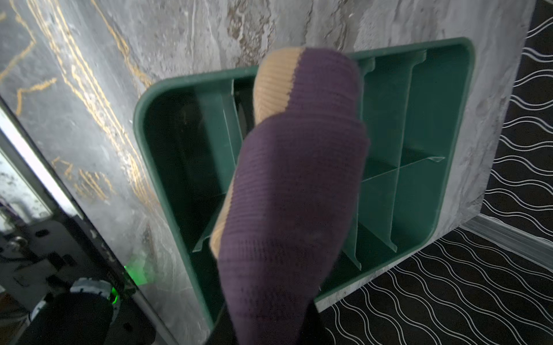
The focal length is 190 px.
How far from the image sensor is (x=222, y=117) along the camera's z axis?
0.205 metres

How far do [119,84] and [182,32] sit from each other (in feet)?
0.230

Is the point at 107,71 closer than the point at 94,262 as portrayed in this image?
Yes

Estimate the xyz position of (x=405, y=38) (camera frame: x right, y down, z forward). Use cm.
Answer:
(18.2, -15.8, 25.4)

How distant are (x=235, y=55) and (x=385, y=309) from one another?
211mm

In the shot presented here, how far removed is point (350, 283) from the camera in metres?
0.240

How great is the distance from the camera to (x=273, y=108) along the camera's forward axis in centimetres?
7.6

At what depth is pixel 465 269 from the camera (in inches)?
17.74

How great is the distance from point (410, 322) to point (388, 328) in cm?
1.9

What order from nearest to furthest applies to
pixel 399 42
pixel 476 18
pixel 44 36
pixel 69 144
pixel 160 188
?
pixel 160 188
pixel 44 36
pixel 69 144
pixel 399 42
pixel 476 18

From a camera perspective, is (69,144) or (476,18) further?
(476,18)

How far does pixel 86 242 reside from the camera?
195 millimetres

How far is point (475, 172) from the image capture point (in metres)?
0.418

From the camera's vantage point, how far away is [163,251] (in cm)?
22.8

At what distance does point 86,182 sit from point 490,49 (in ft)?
1.913

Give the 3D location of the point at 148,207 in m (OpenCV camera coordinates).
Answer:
(-0.126, 0.040, 0.208)

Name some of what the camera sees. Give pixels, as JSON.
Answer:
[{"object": "purple sock", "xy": [293, 185]}]

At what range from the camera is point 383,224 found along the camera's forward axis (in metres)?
0.268
